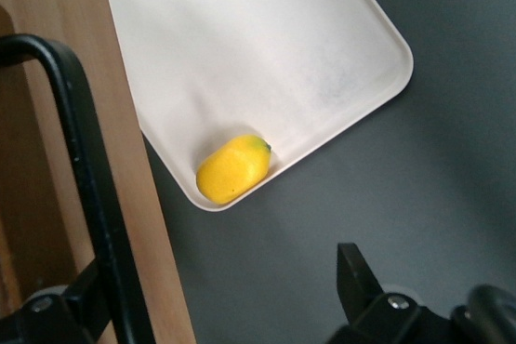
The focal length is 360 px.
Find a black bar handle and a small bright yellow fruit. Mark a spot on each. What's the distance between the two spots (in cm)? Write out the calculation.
Black bar handle: at (11, 49), depth: about 12.4 cm
Small bright yellow fruit: at (237, 167), depth: about 33.5 cm
Offset in the image plane: about 9.7 cm
Depth offset = 33.5 - 12.4 = 21.1 cm
Distance = sqrt(offset in the image plane^2 + depth offset^2) = sqrt(9.7^2 + 21.1^2) = 23.2 cm
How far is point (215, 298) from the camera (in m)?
0.40
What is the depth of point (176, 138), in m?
0.39
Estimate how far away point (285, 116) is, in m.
0.36
